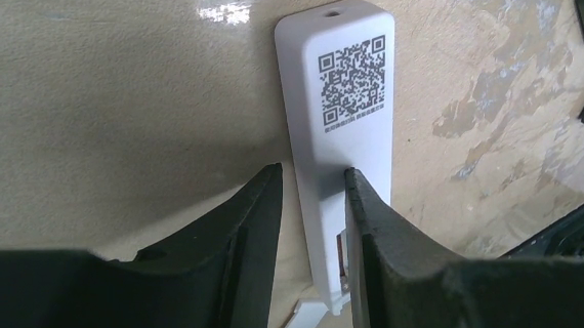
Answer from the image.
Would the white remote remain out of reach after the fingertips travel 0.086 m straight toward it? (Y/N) N
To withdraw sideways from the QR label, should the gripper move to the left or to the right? left
